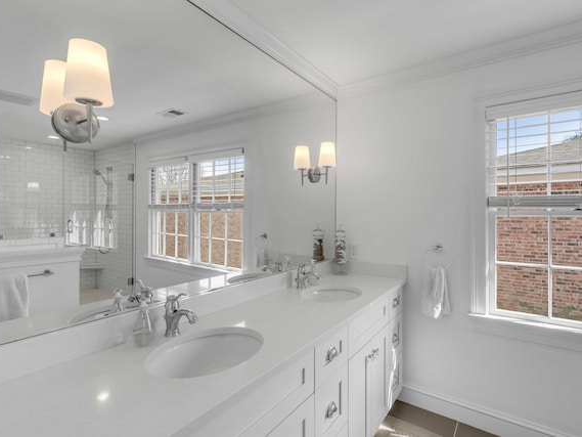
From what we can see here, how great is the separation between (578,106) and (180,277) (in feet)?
7.74

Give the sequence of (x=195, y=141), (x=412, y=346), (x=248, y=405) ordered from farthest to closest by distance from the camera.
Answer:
(x=412, y=346) > (x=195, y=141) > (x=248, y=405)

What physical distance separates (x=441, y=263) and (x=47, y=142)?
223 cm

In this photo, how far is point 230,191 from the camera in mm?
1777

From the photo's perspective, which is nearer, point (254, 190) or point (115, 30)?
point (115, 30)

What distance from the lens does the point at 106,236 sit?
4.07 ft

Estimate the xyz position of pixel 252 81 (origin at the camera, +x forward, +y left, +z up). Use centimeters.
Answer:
(193, 23, 83)

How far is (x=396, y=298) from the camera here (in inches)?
86.8

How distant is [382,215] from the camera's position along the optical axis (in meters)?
2.44

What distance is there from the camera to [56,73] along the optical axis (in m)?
1.03

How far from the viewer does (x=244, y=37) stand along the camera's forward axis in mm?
1766

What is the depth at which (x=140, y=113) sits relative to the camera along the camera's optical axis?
1.32 m

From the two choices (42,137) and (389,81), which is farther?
(389,81)

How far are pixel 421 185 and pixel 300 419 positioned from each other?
1719 mm

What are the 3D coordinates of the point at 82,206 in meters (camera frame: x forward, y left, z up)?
(1.14, 0.73, 0.04)

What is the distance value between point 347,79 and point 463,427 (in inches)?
101

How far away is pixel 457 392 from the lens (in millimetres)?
2130

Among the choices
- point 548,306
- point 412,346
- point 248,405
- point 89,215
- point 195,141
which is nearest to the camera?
point 248,405

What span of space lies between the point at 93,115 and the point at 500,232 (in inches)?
180

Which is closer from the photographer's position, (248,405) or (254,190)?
(248,405)

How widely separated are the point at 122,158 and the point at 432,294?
6.49ft

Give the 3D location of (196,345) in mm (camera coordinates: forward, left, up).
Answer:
(1275, 373, -505)

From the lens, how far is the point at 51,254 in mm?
1085
